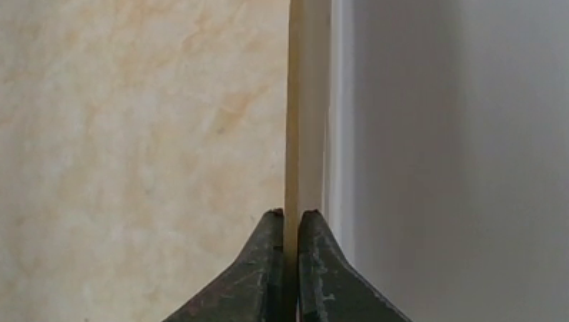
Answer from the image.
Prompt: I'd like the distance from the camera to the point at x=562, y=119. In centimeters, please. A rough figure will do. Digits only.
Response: 36

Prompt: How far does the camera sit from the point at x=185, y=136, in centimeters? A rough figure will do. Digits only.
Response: 55

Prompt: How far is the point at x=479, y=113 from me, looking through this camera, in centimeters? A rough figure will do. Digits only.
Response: 39

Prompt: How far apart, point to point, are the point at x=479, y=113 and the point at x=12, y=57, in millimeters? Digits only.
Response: 593

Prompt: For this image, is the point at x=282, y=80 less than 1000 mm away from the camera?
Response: Yes

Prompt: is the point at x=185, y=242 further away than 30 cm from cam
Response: Yes

